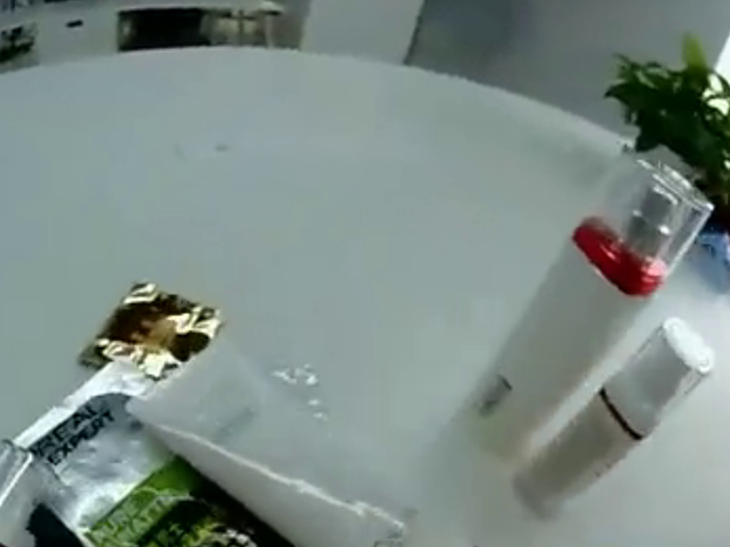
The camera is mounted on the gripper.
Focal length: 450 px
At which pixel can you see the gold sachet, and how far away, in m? <150, 325>, 0.227 metres
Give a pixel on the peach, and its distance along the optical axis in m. I don't see any peach in this image.
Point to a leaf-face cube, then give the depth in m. No leaf-face cube in view, so I can't say.
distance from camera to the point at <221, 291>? 0.264 metres
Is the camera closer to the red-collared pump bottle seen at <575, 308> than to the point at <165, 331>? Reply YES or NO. YES
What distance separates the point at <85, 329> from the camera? 0.215 metres
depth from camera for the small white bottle 0.155 metres
